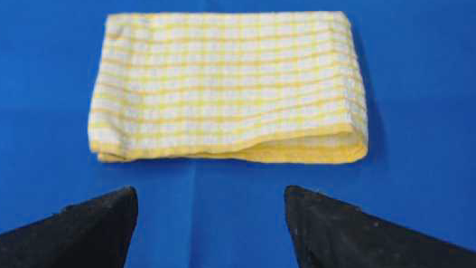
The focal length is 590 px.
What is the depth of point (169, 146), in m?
0.374
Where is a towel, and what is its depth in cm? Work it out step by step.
Pixel: (265, 88)
Endpoints: (94, 87), (363, 87)
Size in pixels = 363 - 94 = 269 px
Real size ≈ 18.0 cm
Distance = focal length * real size / size in pixels = 590 * 18.0 / 269 = 39.5 cm
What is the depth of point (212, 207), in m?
0.352
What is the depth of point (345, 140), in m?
0.369
